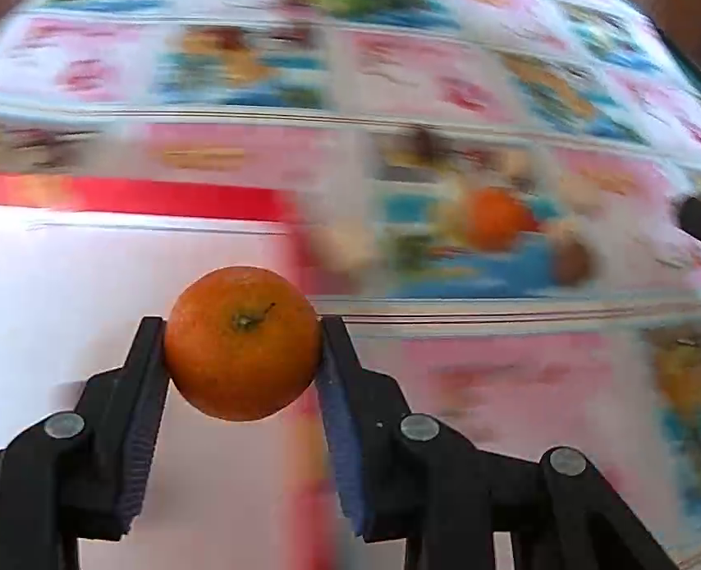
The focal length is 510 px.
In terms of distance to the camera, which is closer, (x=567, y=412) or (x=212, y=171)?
(x=567, y=412)

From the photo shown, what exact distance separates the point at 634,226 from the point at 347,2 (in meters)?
0.314

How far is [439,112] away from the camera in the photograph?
0.350m

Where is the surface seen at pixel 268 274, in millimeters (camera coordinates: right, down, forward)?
(-18, -2, 113)

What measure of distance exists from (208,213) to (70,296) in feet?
0.260

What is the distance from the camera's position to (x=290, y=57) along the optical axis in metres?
0.366

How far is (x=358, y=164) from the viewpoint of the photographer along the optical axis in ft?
0.992

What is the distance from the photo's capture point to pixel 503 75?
1.324 feet

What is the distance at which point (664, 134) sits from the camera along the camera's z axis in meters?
0.405

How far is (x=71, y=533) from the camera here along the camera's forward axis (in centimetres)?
6.3

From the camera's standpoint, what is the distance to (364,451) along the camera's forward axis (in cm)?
8.3

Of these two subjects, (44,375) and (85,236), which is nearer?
(44,375)

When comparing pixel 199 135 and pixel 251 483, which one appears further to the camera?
pixel 199 135

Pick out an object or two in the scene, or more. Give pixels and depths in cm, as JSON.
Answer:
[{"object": "red-rimmed white tray", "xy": [80, 195], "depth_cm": 21.8}, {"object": "orange mandarin", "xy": [242, 342], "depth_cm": 10.1}]

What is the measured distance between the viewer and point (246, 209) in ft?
0.791

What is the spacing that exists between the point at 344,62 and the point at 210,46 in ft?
0.361

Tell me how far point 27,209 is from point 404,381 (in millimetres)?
202

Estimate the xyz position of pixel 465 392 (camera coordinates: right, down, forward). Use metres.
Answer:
(0.053, 0.049, 0.225)
